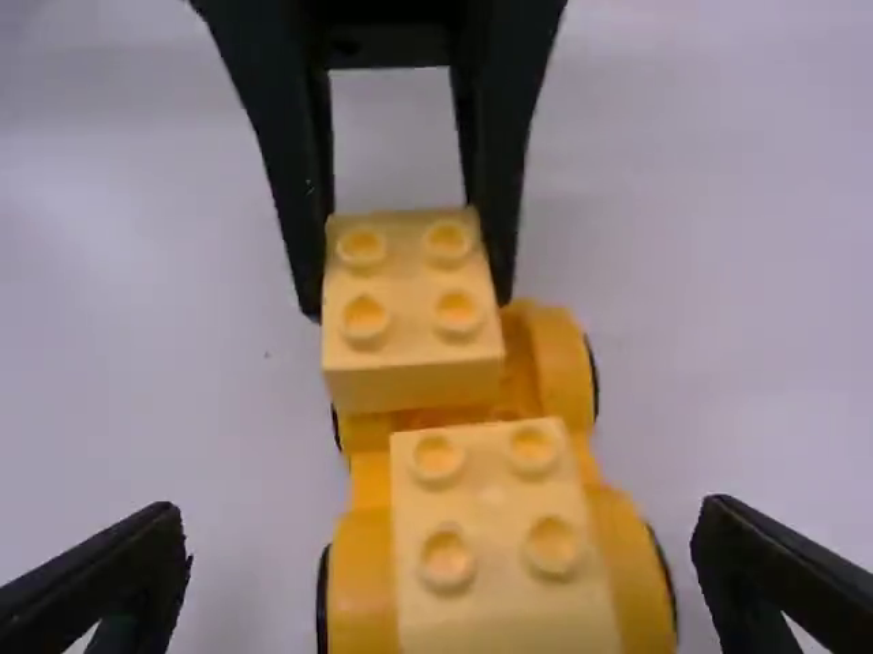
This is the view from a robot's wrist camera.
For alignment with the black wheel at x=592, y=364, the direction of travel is right.
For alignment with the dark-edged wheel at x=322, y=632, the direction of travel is left.
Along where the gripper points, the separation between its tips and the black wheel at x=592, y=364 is 4 cm.
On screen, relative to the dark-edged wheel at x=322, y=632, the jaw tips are higher.
